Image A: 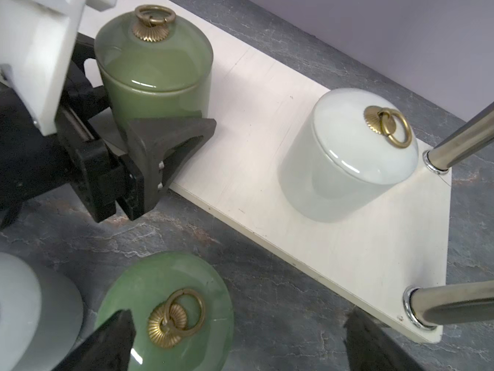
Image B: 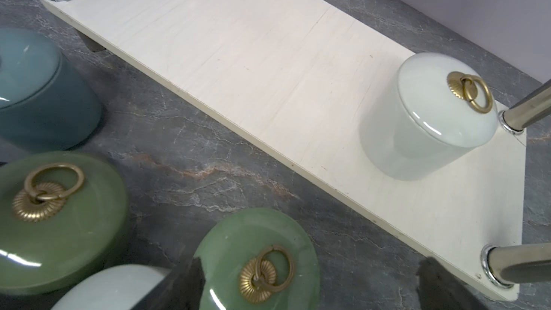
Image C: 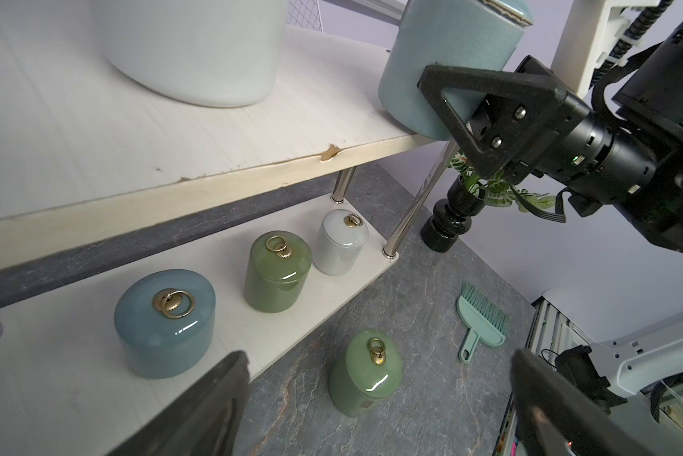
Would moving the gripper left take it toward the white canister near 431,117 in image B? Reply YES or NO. NO.
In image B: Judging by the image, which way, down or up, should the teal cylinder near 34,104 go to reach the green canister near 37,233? down
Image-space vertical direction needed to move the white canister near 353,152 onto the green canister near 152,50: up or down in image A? up
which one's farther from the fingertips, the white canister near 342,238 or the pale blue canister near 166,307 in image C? white canister
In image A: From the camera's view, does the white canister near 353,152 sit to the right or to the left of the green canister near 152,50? right
